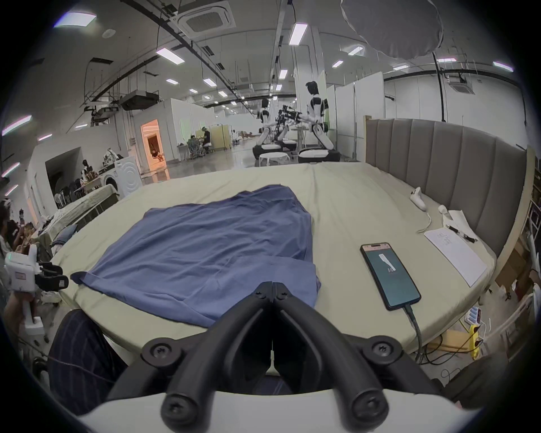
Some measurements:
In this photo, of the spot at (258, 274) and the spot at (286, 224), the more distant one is the spot at (286, 224).
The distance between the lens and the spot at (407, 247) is 288 millimeters.
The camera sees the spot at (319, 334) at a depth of 64 millimeters.
